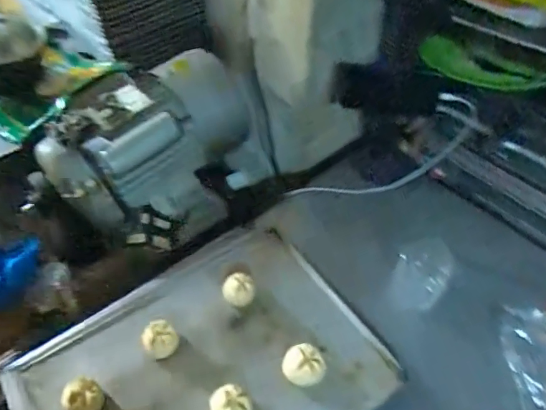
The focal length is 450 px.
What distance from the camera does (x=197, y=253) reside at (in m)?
0.79

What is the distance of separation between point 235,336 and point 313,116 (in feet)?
1.64

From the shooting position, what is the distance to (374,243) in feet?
3.12

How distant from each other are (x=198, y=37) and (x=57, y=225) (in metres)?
0.51

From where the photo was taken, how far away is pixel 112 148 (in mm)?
731

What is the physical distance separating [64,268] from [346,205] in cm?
53.9

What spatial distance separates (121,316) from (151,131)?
304 mm

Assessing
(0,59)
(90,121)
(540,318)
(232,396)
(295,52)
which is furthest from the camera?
(295,52)

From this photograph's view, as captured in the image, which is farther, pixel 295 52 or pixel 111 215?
pixel 295 52

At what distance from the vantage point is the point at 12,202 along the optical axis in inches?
30.84

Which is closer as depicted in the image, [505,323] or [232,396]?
[232,396]

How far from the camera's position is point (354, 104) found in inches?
36.31

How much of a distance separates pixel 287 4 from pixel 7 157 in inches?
24.07

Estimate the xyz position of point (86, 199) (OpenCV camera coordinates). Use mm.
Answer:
(-317, -9, 764)

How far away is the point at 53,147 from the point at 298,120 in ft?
1.56

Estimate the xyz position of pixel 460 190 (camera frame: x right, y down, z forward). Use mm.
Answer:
(371, -28, 894)

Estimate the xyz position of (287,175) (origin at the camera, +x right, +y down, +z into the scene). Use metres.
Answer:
(0.035, -0.071, 1.080)

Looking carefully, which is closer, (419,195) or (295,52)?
(419,195)

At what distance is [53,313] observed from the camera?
0.73 meters

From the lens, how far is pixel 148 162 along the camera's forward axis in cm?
78.4

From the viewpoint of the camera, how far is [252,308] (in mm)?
698

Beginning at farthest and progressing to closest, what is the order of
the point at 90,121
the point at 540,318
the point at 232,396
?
the point at 90,121
the point at 540,318
the point at 232,396

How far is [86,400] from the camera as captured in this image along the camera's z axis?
581mm
